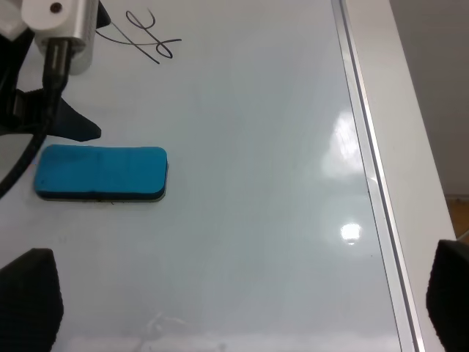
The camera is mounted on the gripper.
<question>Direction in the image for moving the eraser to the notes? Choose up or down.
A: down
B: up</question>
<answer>B</answer>
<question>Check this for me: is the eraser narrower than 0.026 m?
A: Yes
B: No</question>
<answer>B</answer>
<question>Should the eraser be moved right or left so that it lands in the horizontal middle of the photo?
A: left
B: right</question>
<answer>B</answer>
